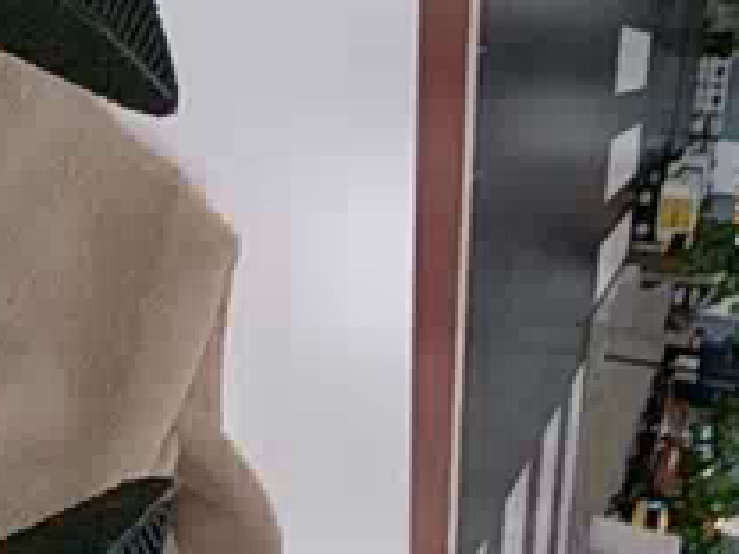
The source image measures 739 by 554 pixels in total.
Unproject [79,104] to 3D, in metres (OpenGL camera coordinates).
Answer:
(-0.110, 0.066, -0.316)

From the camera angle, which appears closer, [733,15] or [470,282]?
[470,282]

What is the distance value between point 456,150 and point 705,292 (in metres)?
6.561

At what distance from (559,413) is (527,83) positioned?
3.012m

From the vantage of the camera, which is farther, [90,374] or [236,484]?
[236,484]

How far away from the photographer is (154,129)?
14.79 inches

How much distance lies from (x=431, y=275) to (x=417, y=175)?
0.436 metres

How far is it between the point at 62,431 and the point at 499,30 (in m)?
3.273

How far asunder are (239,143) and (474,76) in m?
2.827

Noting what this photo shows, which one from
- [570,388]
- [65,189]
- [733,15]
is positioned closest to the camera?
[65,189]

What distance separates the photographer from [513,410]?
4509 mm

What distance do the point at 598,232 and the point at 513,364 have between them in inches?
99.41

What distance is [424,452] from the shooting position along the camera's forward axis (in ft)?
10.328

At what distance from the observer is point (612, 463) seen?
946.9cm

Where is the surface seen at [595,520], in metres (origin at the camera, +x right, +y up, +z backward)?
(2.248, -2.427, -7.371)

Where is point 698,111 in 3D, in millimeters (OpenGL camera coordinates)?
(6190, 3124, -13847)

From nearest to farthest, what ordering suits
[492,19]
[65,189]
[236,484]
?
[65,189] → [236,484] → [492,19]

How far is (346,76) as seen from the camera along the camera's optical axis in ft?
1.687

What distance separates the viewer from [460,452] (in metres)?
3.611

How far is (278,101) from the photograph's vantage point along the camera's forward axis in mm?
458

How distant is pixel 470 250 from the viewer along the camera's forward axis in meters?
3.354

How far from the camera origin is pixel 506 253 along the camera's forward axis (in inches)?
152.95

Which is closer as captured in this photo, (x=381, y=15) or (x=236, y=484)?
(x=236, y=484)
